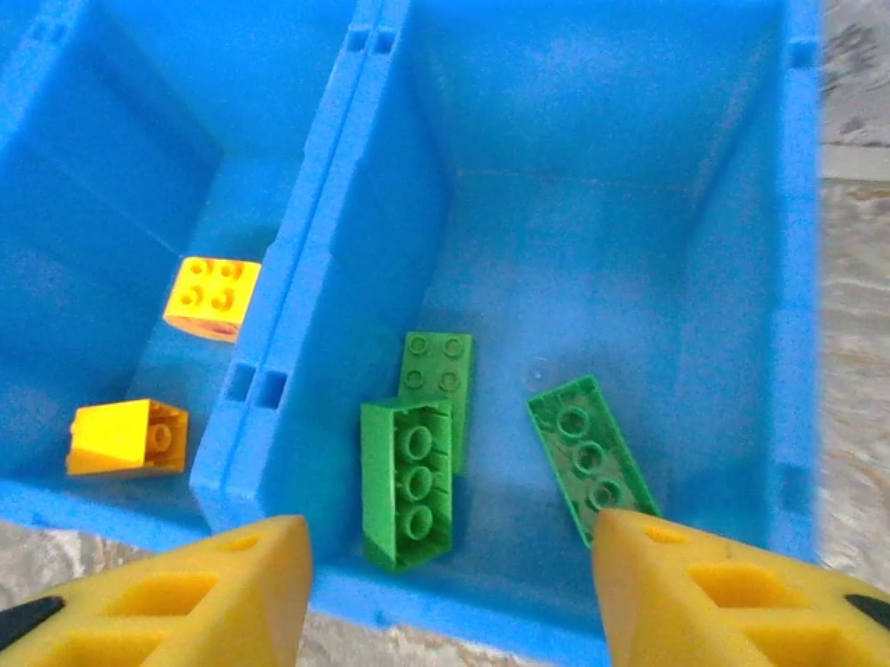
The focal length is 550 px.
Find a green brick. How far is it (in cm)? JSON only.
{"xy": [588, 455], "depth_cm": 22.9}
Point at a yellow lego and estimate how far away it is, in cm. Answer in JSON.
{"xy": [212, 292], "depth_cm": 26.0}
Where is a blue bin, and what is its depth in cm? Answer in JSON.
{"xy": [566, 181], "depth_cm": 29.1}
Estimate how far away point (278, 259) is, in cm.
17.6
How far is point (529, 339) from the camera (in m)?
0.267
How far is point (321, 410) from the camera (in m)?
0.184
